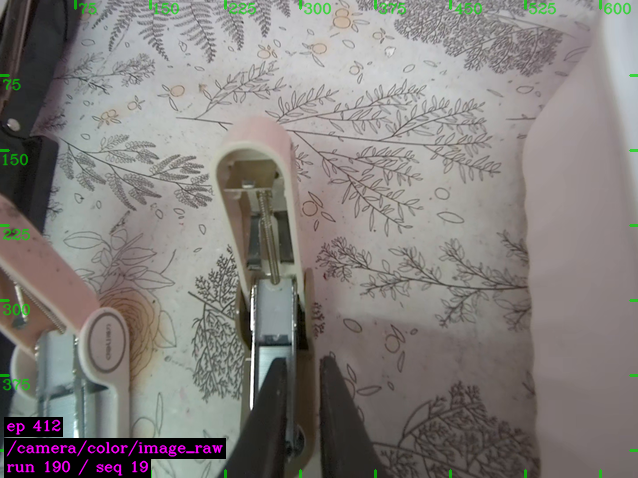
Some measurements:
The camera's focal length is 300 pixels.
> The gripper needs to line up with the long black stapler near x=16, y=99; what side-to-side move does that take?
left by 14.8 centimeters
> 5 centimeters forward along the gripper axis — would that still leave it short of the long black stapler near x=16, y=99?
yes
